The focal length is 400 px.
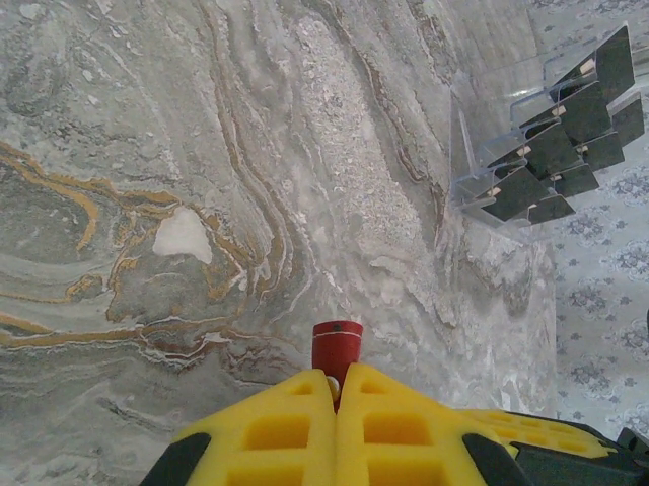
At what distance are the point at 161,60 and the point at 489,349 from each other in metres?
0.334

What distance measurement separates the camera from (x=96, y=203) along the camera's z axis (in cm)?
11.2

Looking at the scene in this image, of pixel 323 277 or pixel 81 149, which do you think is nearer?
pixel 81 149

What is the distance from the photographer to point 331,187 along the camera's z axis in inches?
7.61

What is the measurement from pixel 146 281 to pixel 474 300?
0.272m

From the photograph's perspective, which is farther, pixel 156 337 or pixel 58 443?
pixel 156 337

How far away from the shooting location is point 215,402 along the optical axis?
0.453ft

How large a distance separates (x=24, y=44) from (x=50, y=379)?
87mm

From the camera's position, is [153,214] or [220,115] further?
[220,115]

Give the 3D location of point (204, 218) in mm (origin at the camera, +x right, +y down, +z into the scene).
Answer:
(-44, -9, 139)

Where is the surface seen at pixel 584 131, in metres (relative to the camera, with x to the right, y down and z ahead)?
(0.205, -0.091, 0.317)

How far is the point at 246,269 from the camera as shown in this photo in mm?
152

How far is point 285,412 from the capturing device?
7.0 centimetres

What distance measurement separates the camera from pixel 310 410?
70 mm

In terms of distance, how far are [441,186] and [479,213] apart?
5.2cm

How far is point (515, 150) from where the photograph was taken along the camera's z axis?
11.06 inches

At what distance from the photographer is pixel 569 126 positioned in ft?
0.992

